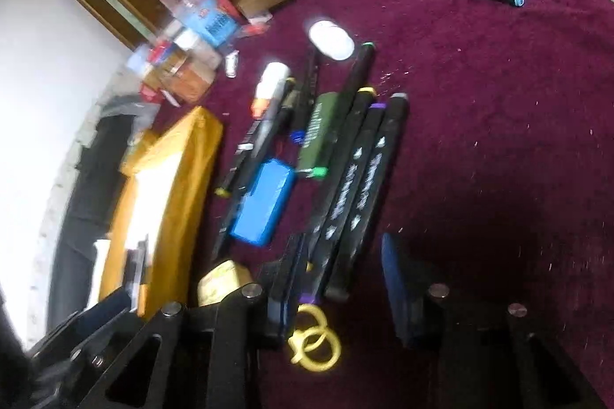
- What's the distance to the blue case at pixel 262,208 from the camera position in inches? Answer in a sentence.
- That's 7.9 inches.
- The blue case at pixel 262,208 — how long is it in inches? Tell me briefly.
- Around 2.7 inches, longest side.
